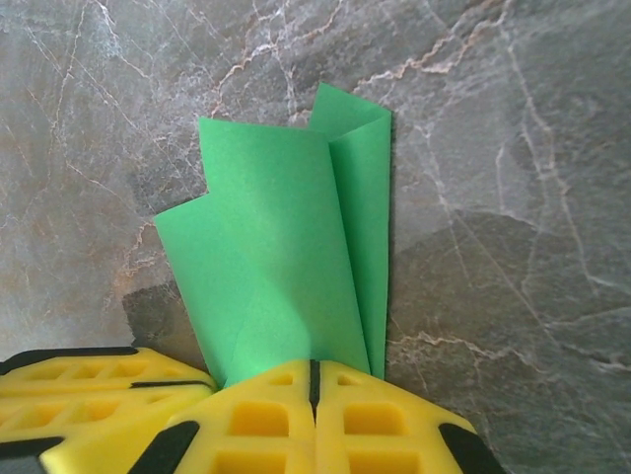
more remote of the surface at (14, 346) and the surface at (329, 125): the surface at (14, 346)
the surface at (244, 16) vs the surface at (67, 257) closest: the surface at (244, 16)
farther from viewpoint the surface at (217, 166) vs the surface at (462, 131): the surface at (217, 166)
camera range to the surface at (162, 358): 4.8 inches
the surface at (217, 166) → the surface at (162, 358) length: 2.8 inches
